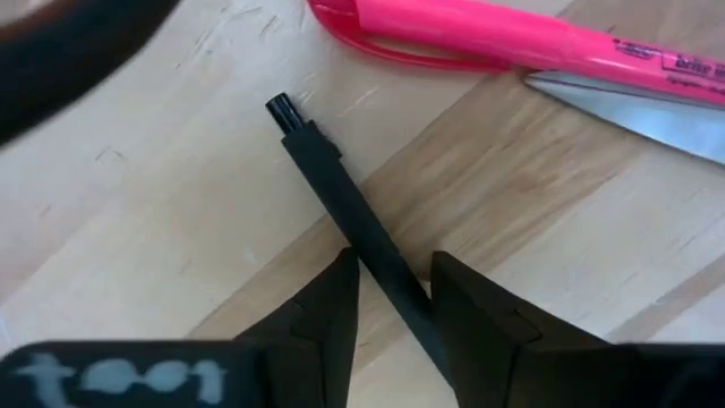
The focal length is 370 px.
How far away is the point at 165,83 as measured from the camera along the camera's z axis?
3.12 inches

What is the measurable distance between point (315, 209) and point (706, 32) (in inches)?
3.54

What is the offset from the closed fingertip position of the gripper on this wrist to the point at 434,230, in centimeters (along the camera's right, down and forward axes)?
(0.7, -1.3, -2.0)

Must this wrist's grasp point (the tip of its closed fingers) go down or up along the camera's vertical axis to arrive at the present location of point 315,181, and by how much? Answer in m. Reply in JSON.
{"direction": "up", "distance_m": 0.025}

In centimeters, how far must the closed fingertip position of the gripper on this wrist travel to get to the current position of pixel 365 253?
2.6

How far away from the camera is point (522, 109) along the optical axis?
0.262 feet

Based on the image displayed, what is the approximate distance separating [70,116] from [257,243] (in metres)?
0.050

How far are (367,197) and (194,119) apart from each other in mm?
43

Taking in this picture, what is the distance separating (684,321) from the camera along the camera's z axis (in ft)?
0.320

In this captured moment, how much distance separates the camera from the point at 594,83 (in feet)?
0.257

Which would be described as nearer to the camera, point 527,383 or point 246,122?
point 527,383

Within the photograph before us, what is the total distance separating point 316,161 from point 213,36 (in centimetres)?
3.3

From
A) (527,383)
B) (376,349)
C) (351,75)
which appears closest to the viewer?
(527,383)

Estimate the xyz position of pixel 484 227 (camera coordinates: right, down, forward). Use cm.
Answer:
(2.9, 0.5, 8.9)

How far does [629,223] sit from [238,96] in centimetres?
9.7

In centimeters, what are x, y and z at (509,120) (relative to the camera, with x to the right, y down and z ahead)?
(3.2, -1.9, 8.1)

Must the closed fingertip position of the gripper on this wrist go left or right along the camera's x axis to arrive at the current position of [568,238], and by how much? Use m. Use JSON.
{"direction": "right", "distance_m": 0.040}

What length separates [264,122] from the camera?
0.266ft

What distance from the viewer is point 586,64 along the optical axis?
7.6cm

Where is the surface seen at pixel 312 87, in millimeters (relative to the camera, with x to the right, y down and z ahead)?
(-11, -26, 79)

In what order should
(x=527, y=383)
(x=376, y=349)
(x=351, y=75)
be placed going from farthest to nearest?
(x=376, y=349), (x=351, y=75), (x=527, y=383)

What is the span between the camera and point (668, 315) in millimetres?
97

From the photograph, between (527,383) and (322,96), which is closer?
(527,383)

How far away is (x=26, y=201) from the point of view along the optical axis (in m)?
0.089

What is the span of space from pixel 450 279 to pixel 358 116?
42 millimetres

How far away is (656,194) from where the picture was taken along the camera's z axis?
0.282ft
